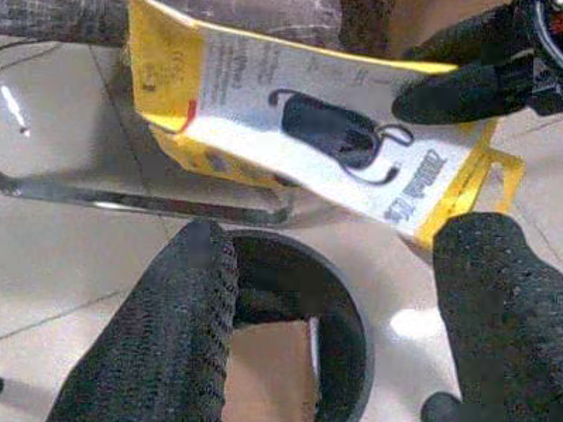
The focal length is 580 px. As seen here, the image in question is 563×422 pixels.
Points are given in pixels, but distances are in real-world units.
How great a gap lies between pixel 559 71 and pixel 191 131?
17.8cm

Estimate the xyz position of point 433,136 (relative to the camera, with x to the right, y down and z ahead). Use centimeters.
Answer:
(6.9, -3.4, 25.8)

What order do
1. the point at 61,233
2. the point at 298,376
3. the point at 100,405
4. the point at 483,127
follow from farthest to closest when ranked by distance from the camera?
the point at 61,233, the point at 298,376, the point at 483,127, the point at 100,405

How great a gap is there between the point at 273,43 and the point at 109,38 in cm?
35.8

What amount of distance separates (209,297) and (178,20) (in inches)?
8.12

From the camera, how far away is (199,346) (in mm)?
71

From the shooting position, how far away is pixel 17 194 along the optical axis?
33.58 inches

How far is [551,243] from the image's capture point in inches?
34.95

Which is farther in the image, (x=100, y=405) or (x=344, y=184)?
(x=344, y=184)

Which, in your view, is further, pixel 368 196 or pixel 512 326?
pixel 368 196

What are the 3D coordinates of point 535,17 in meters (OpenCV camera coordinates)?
(0.074, -0.056, 0.165)

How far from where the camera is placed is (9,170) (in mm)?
881

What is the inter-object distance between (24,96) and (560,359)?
39.50 inches

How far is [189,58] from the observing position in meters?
0.269

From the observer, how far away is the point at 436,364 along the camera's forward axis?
782 mm

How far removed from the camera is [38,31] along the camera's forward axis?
54.8 centimetres

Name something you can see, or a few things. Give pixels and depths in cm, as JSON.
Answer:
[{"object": "yellow package", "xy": [306, 130], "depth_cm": 27.7}]

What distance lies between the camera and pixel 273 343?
695mm
